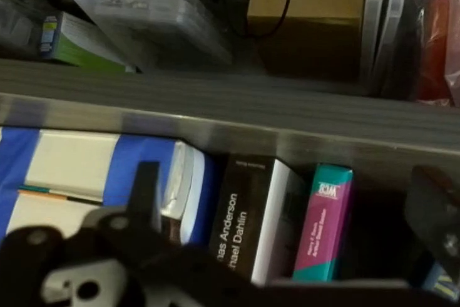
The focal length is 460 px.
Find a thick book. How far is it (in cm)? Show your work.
Pixel: (328, 205)
Opposite edges: (304, 220), (344, 229)
Size in the image = sqrt((344 - 304)**2 + (229 - 220)**2) = 41 px
True size ~ 2.4 cm
Depth = focal length * true size / size in the image = 460 * 2.4 / 41 = 26.9 cm
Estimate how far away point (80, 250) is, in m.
0.11
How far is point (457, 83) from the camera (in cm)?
37.2
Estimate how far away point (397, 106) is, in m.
0.24
